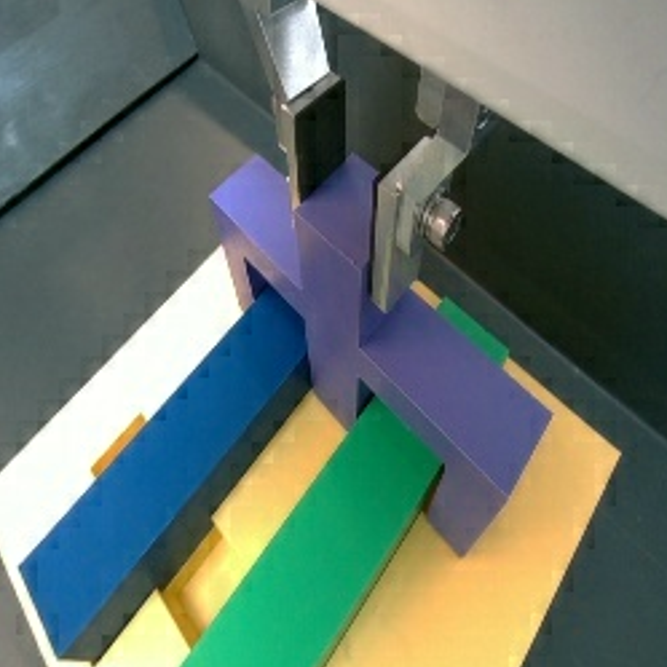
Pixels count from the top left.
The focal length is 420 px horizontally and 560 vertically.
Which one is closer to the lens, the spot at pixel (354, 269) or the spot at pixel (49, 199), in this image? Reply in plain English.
The spot at pixel (354, 269).
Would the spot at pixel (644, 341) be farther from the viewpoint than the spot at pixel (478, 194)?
No.
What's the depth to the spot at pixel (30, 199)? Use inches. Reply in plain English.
The depth is 14.9 inches.
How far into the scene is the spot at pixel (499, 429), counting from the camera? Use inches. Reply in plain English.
Its depth is about 5.7 inches.
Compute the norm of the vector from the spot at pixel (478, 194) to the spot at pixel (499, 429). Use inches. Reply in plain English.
Just about 6.4 inches.
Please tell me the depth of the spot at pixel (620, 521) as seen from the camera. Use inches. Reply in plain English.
I'd say 9.3 inches.
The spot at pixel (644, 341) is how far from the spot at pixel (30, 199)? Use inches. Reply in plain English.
It's about 19.1 inches.
